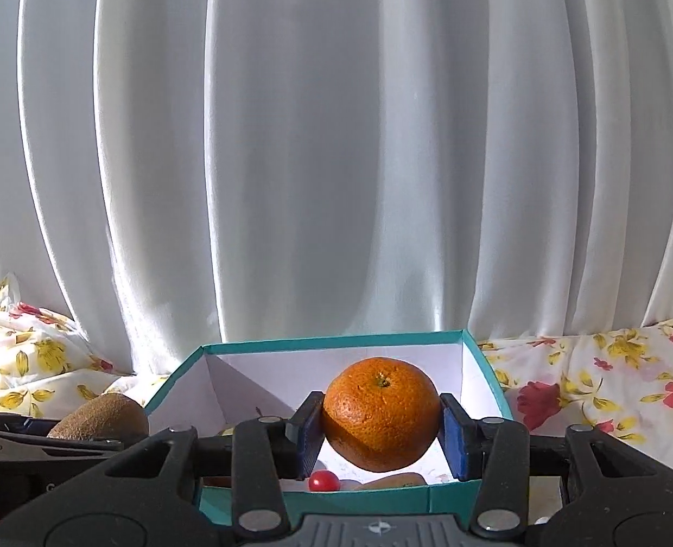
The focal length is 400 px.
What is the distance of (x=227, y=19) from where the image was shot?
1.336ft

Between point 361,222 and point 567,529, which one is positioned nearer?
point 567,529

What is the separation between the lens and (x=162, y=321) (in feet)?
1.819

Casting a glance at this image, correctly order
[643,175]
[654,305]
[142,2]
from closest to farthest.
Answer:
[142,2] < [643,175] < [654,305]

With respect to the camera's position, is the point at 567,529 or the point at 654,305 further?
the point at 654,305

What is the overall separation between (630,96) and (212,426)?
27.25 inches

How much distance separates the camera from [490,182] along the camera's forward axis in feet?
1.574

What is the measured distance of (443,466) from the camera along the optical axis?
1.140 ft

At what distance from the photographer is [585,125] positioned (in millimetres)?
432

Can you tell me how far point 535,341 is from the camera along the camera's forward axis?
545 millimetres

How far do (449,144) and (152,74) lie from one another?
39.4 centimetres

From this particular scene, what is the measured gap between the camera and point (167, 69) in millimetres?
447

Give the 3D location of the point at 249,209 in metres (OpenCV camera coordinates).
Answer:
(-0.108, -0.081, 0.495)

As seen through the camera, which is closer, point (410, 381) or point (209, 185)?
point (410, 381)

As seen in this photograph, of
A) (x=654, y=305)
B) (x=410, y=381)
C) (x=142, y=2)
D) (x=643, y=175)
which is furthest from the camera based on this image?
(x=654, y=305)

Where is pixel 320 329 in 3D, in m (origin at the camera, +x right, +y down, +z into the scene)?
(-0.023, 0.079, 0.569)

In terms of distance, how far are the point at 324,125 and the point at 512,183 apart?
24.7 cm

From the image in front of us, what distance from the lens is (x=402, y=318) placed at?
55.5 cm

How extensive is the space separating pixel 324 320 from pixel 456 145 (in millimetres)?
295

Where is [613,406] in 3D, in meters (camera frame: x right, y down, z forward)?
(0.319, 0.150, 0.370)

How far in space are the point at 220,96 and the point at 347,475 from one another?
439 mm

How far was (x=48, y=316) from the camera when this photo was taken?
57.8 centimetres

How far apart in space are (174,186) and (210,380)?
25.3cm
